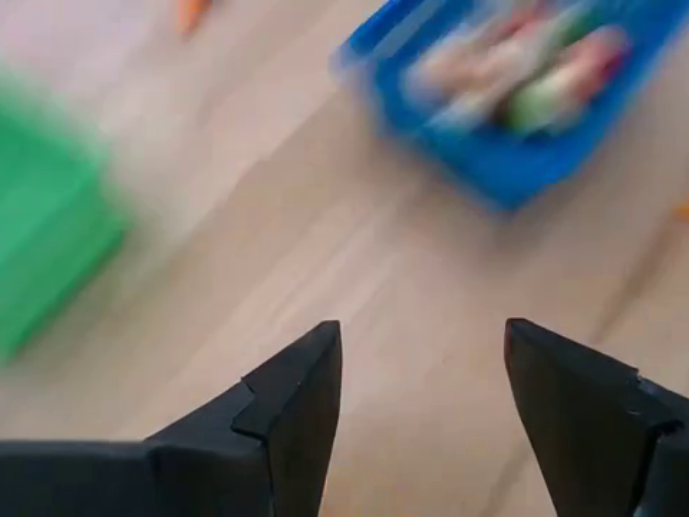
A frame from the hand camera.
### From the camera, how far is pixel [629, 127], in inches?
9.9in

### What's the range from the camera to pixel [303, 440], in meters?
0.074m

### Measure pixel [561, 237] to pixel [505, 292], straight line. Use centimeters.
4.3cm

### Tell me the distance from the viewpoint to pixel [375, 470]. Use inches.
7.7in

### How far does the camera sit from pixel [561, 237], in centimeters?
22.9cm

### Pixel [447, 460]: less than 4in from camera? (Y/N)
N

